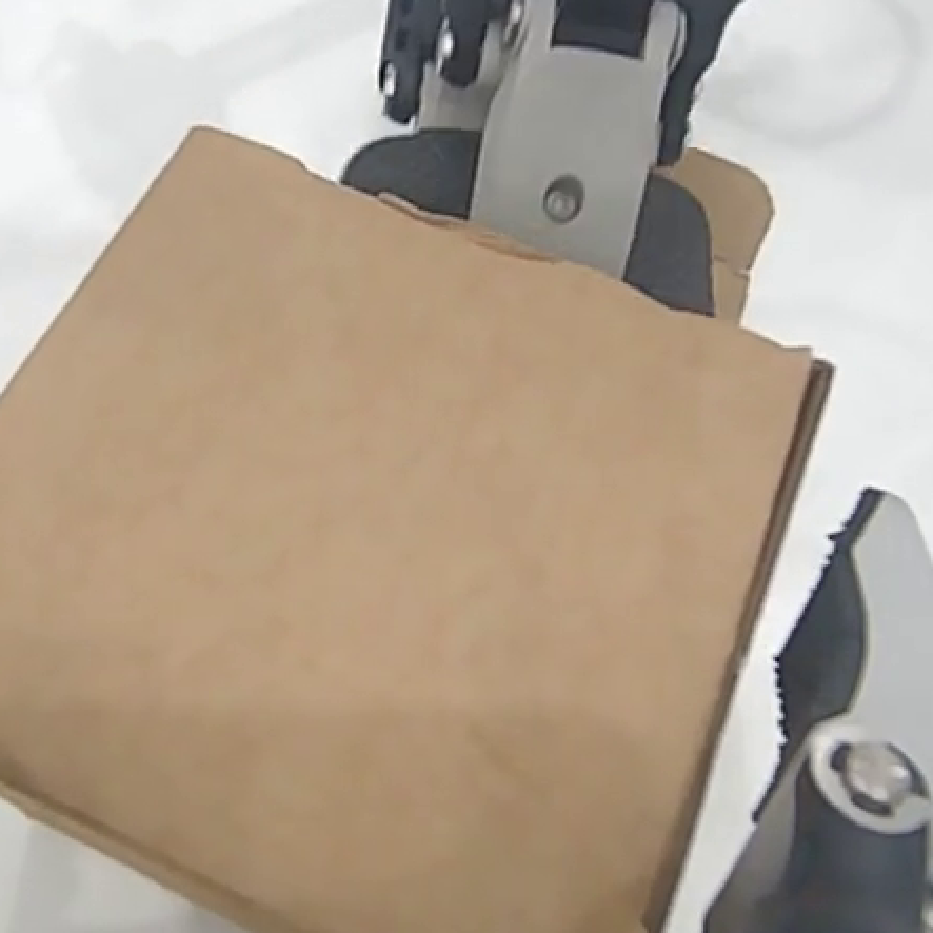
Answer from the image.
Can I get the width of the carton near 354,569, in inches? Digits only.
3

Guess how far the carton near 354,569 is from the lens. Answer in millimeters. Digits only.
102

